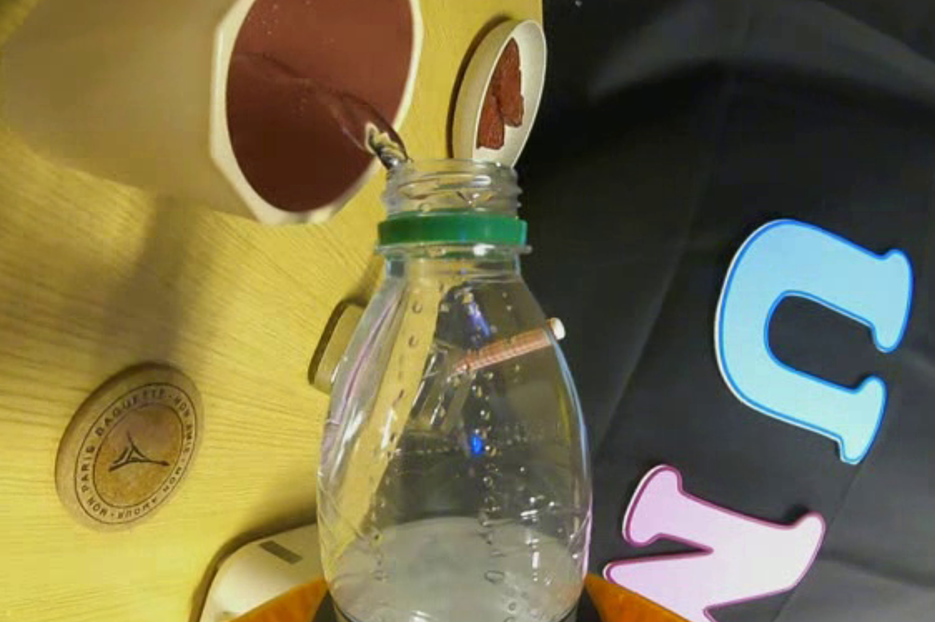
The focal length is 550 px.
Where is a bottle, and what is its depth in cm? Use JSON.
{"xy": [453, 469], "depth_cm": 9.7}
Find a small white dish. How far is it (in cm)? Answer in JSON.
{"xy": [519, 29], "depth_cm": 42.5}
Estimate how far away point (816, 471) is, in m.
0.585
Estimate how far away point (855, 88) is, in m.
0.651
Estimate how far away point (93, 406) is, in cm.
18.7
